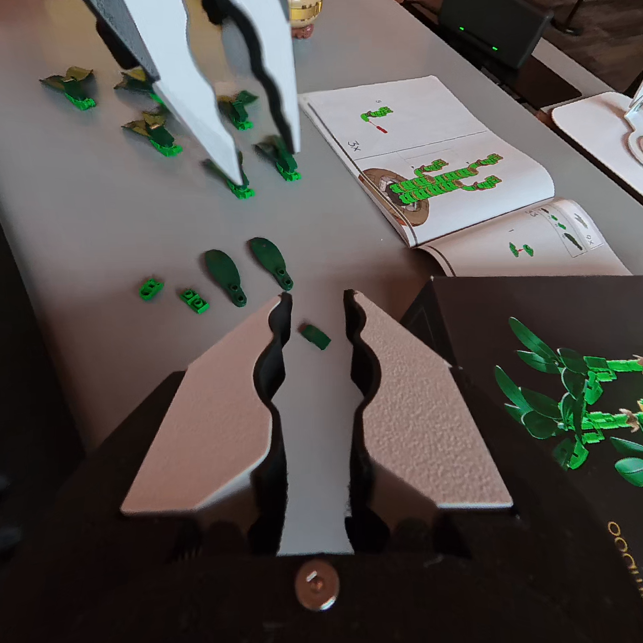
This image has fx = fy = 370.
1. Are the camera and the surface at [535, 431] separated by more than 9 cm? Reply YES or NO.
YES
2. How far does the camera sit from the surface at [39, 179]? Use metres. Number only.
0.249
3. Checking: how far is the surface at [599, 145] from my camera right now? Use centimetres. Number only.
40.1
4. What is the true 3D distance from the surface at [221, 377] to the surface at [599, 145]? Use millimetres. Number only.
493
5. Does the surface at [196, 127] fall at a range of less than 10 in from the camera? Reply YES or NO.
YES
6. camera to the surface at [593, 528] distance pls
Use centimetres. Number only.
6.0
